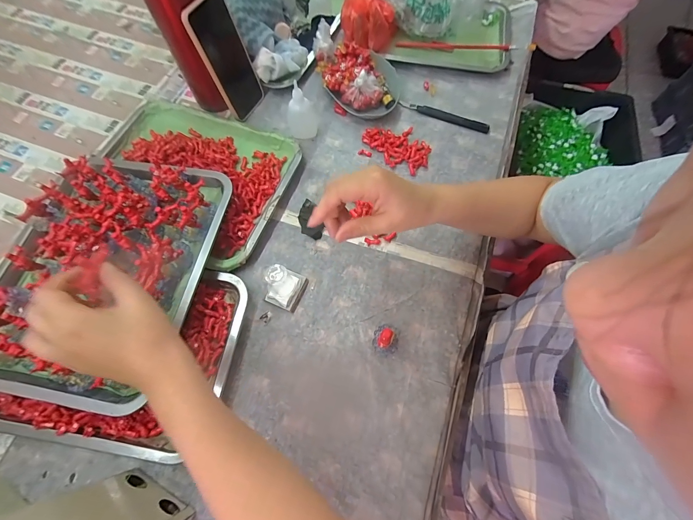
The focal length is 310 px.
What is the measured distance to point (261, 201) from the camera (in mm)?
449

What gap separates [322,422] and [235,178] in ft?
1.175

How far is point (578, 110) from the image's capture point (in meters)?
0.830

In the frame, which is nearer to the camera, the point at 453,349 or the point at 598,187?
the point at 598,187

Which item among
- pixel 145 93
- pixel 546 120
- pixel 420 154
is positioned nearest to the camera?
pixel 420 154

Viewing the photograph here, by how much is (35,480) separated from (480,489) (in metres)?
0.490

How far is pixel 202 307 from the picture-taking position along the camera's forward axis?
0.385m

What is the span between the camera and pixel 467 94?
54.6cm

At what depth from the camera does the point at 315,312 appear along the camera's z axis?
15.77 inches

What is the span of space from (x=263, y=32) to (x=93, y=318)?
498 mm

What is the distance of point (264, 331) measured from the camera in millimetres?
389

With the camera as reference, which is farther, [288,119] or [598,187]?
[288,119]

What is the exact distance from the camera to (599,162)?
0.786 m

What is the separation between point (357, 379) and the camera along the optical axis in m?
0.367

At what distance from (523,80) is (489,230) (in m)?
0.373

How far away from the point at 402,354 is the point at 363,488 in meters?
0.145

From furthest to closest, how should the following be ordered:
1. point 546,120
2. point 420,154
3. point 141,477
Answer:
point 546,120, point 420,154, point 141,477

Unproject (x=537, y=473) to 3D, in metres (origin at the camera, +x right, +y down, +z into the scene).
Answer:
(0.142, 0.159, 0.228)

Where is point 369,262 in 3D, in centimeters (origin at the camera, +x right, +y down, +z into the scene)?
(3.2, 0.3, 42.6)

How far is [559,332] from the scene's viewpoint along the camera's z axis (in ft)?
0.784

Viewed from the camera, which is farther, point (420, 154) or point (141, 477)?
point (420, 154)

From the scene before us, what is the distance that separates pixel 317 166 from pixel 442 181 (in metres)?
0.200

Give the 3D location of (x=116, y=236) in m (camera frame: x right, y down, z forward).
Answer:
(-0.274, -0.028, 0.364)
